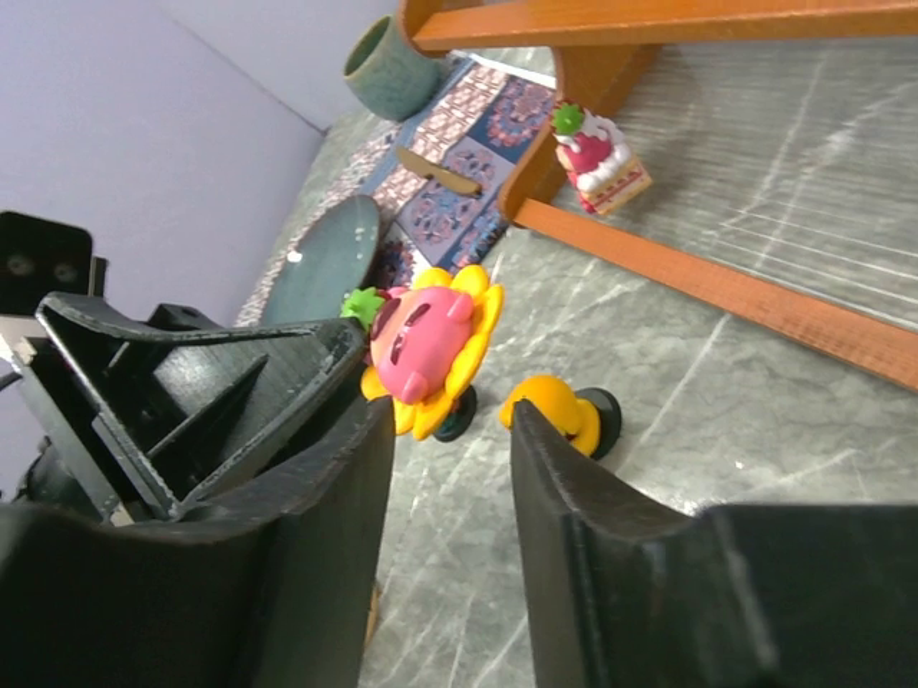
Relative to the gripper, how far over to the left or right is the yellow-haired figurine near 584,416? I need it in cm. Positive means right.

+6.6

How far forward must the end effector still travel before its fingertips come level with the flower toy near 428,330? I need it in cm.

2.2

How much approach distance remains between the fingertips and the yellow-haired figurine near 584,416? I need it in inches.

3.2

